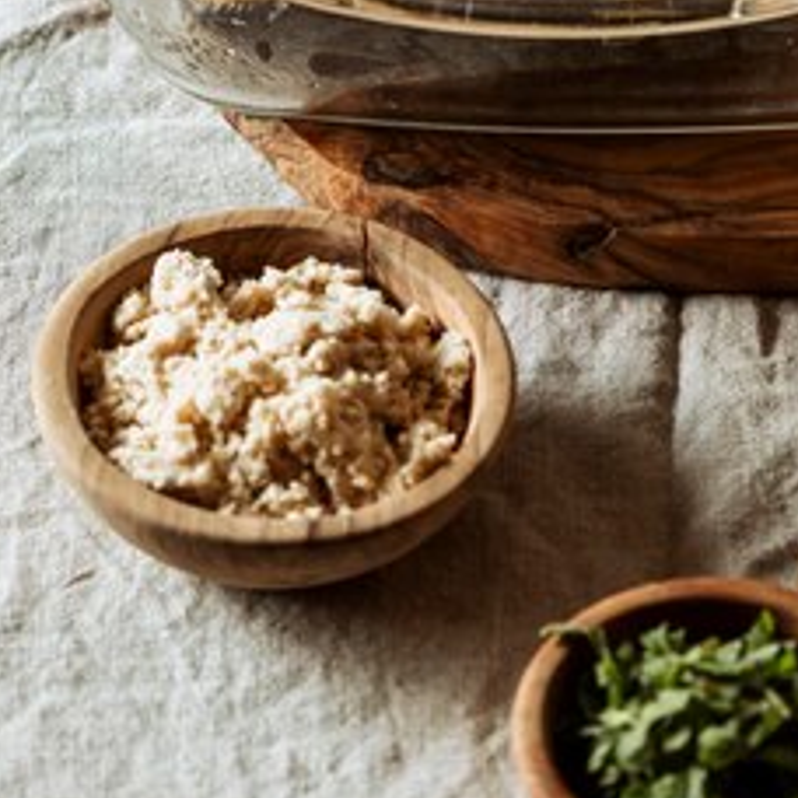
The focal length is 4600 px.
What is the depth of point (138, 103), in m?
1.048
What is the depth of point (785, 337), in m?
0.988
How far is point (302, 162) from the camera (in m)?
1.002
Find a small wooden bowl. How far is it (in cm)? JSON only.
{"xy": [243, 533], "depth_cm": 89.6}
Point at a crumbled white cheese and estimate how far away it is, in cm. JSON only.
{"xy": [274, 390], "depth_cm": 91.8}
